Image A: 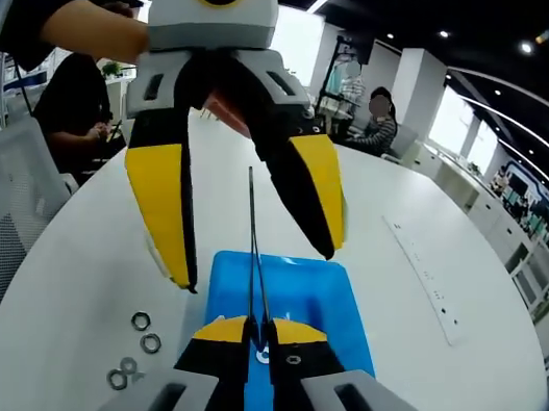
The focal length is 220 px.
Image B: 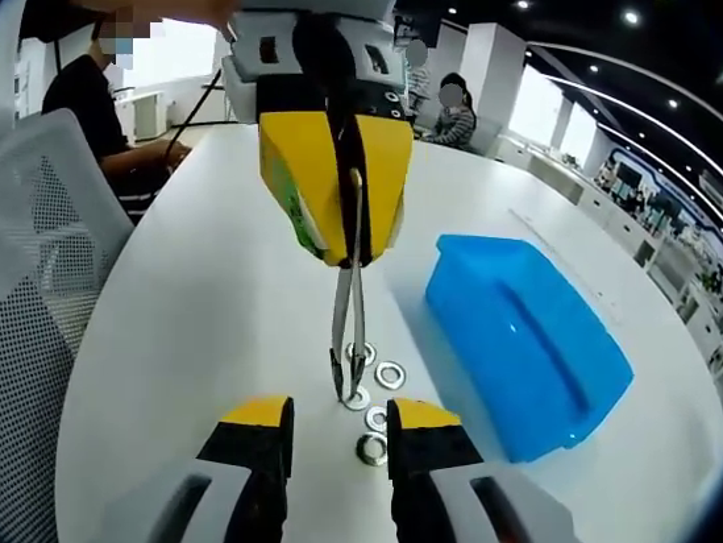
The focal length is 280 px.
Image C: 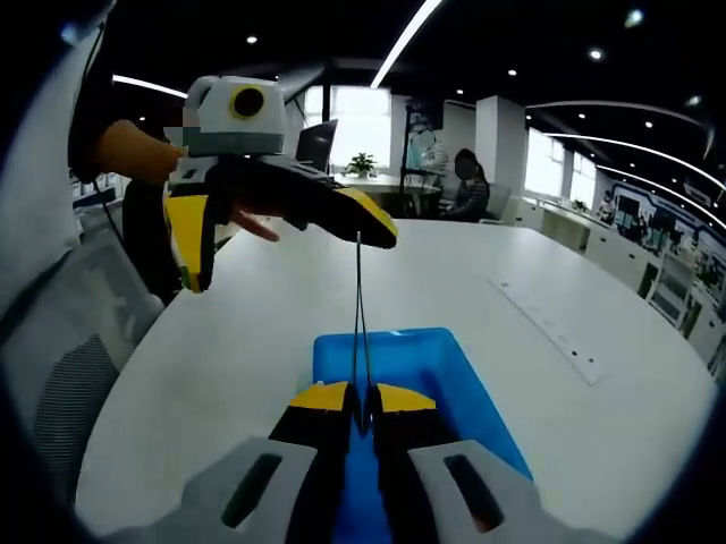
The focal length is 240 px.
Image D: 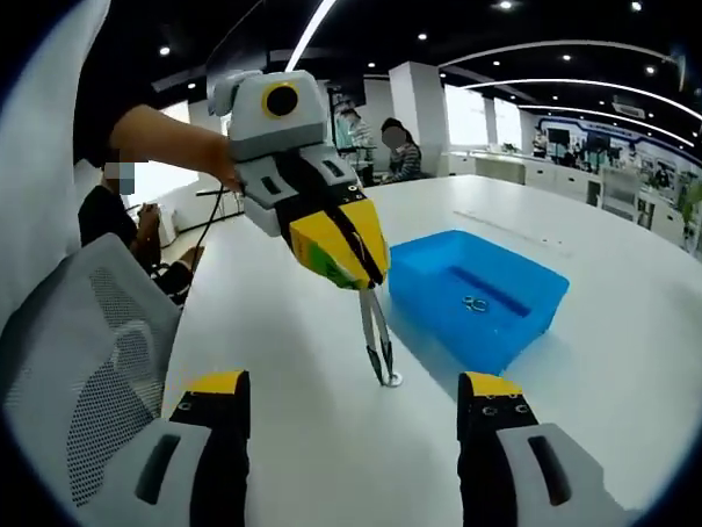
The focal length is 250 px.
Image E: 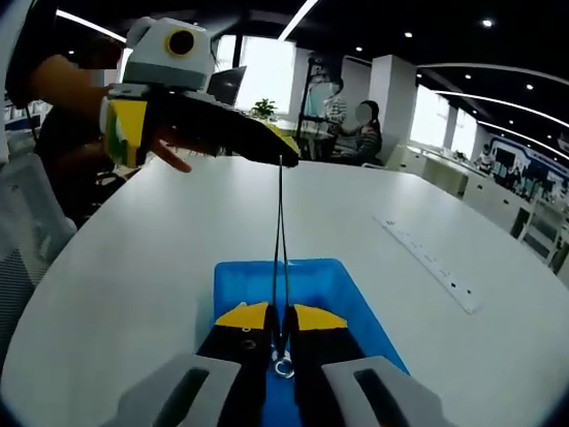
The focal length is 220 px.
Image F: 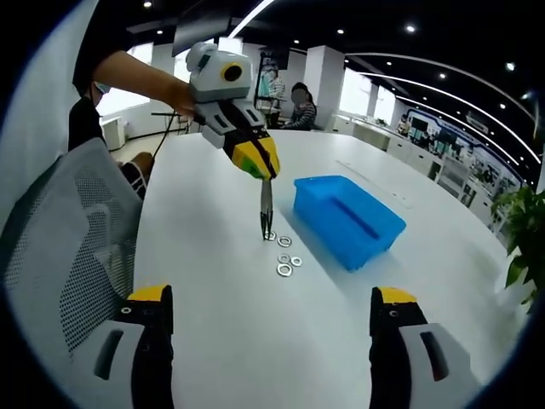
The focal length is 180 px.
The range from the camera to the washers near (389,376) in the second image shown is 16.0cm.
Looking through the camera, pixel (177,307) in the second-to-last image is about 18.7cm away.
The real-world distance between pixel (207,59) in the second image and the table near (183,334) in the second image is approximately 467.9cm.
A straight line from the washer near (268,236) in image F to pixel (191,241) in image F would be 10.9cm long.
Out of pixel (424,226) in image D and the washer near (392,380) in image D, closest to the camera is the washer near (392,380) in image D.
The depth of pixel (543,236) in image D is 36.4cm.
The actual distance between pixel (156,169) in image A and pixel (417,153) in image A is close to 363.7cm.
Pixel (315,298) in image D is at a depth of 28.6cm.
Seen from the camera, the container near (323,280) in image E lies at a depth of 21.5cm.
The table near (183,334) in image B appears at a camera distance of 14.6cm.
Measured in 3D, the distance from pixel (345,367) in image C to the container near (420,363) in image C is 7.3cm.
